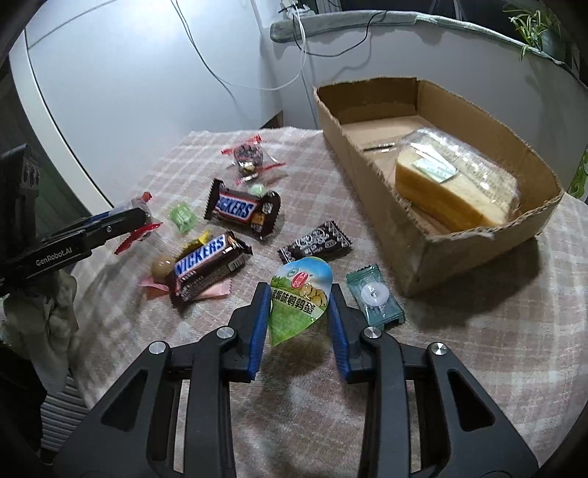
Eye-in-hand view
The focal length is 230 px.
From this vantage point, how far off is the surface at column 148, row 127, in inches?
around 13.4 inches
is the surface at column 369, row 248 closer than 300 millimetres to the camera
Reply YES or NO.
YES
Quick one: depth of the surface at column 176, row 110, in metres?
around 0.385 metres
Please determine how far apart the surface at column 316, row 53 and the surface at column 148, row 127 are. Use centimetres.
around 50.0 centimetres
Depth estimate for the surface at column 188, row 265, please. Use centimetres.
around 15.7 centimetres
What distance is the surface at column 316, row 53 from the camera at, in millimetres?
around 508 millimetres
